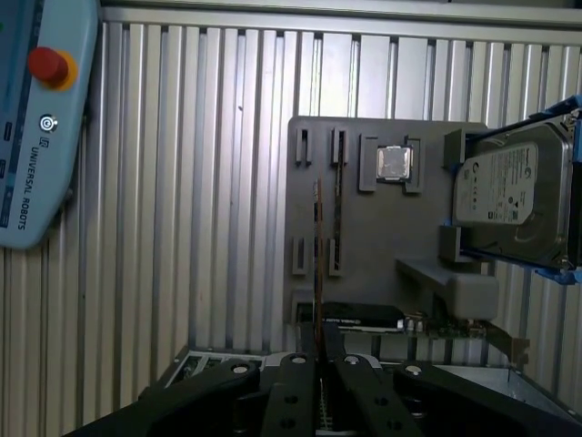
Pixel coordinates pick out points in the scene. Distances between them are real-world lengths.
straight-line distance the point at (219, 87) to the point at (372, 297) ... 268 millimeters
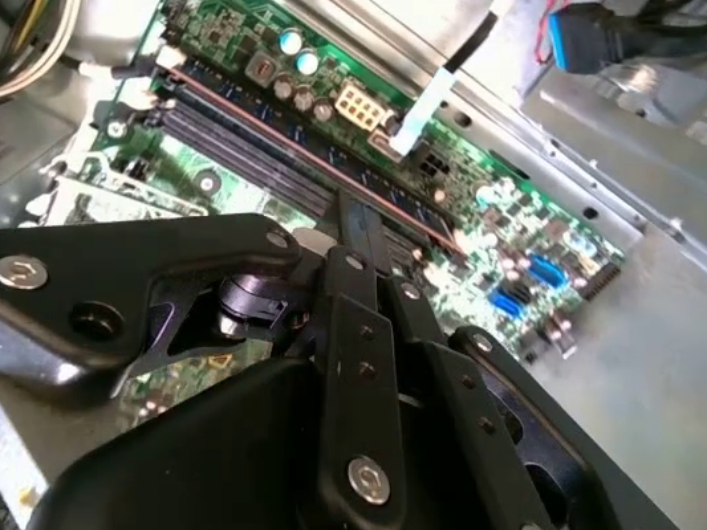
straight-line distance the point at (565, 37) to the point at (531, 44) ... 44 millimeters
